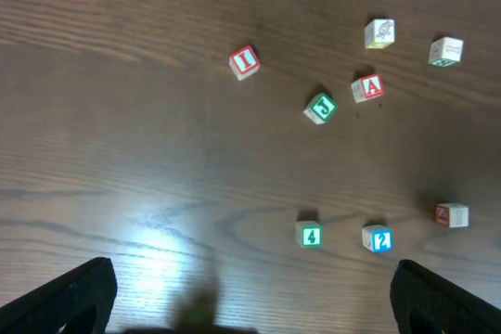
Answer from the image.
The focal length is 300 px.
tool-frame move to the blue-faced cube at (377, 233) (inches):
right by 7.1, down by 7.9 and forward by 10.7
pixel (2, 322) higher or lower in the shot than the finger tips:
lower
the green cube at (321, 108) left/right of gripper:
right
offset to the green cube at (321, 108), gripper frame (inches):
right by 3.8, down by 1.4 and forward by 13.1
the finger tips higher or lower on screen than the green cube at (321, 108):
lower
